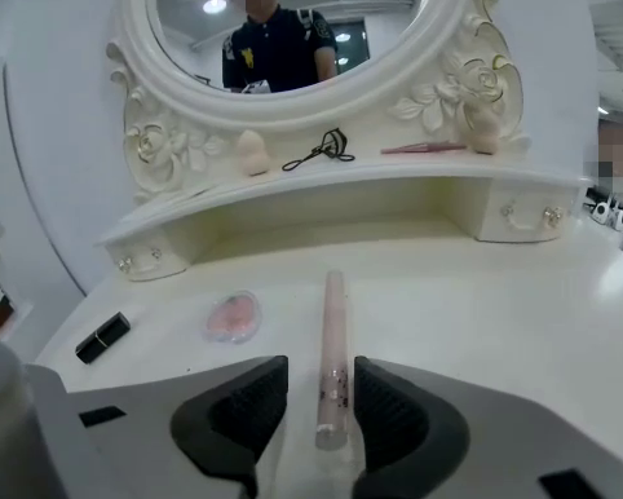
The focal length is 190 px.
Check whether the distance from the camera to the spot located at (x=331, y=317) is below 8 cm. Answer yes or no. no
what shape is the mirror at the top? round or oval
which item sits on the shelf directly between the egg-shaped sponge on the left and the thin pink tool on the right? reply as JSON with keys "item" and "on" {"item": "black eyelash curler", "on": "white vanity shelf"}
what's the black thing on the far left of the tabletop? a lipstick tube
